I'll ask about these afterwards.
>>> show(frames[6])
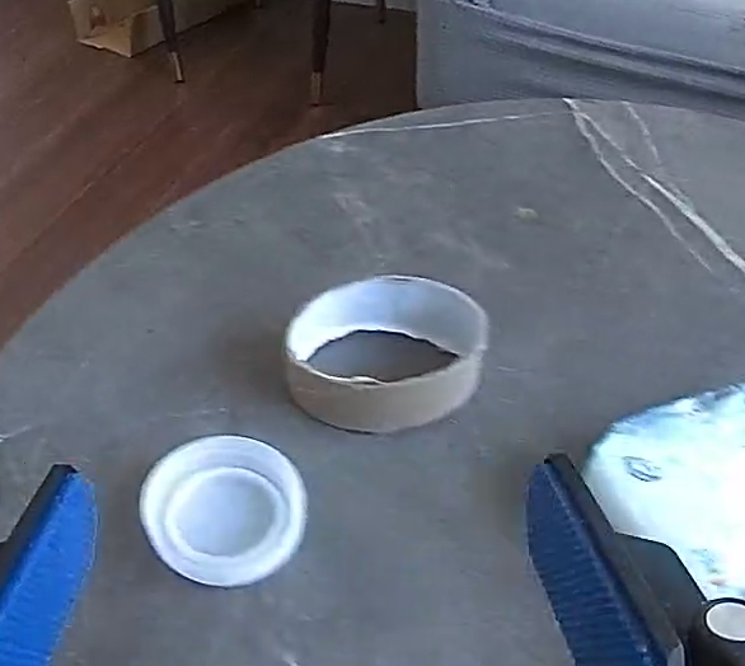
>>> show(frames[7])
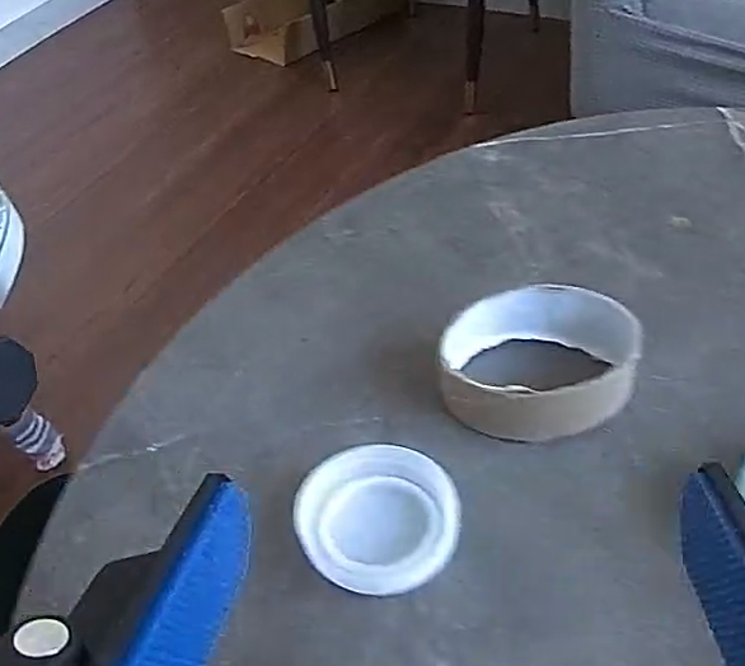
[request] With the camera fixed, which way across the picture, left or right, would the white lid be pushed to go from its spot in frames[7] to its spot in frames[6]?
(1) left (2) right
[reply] 1
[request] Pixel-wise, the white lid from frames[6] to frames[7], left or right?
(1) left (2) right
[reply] 2
